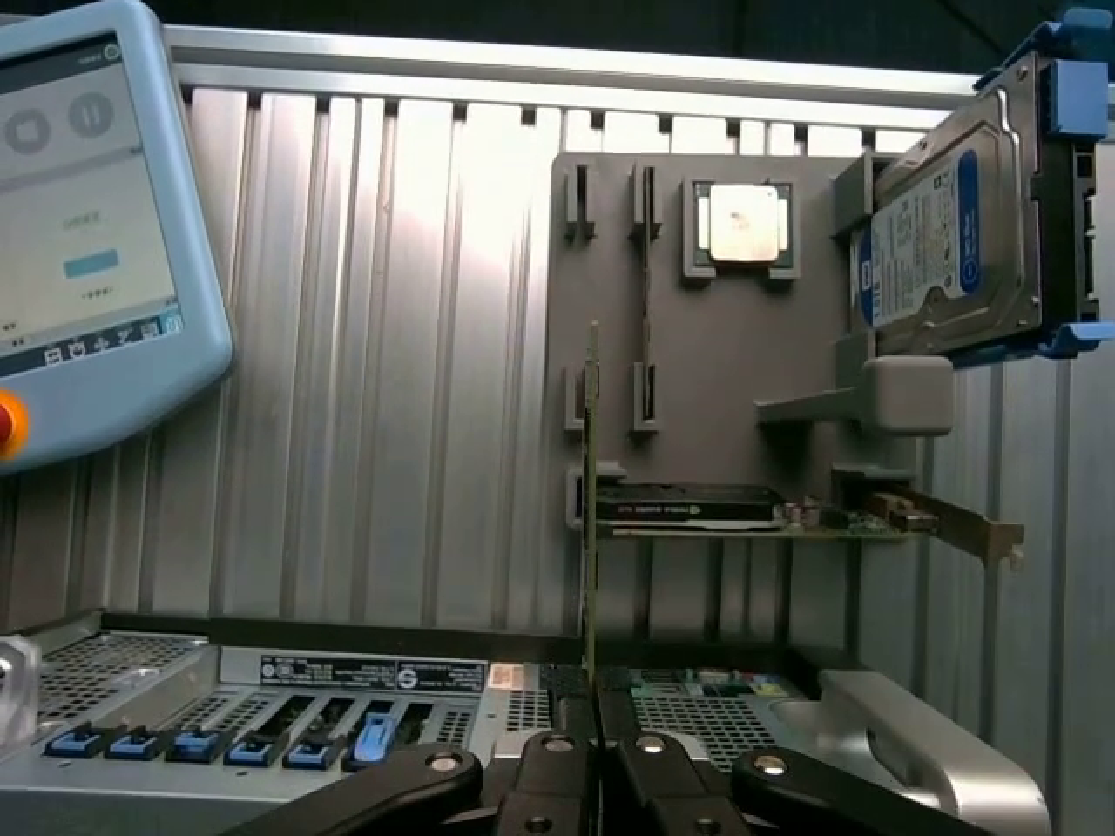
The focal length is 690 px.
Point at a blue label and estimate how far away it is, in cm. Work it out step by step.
Pixel: (969, 166)
Endpoints: (967, 152), (970, 293)
Size in pixels = sqrt((970 - 967)^2 + (293 - 152)^2) = 141 px
Actual size: about 5.8 cm
Depth = focal length * actual size / size in pixels = 690 * 5.8 / 141 = 28.4 cm
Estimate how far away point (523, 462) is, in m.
0.383
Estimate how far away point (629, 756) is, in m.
0.105
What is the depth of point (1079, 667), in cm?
38.8
